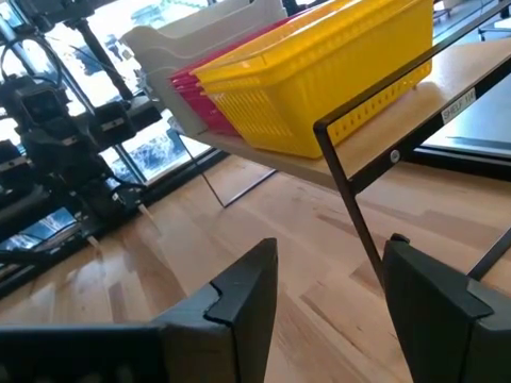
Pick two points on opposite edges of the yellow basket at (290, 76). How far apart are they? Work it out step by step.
Physical size ~ 16.0 cm
Edges: (234, 125), (433, 22)
Size in pixels = sqrt((433 - 234)**2 + (125 - 22)**2) = 224 px
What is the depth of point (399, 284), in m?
0.090
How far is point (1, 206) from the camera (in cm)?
56.6
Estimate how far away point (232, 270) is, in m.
0.079
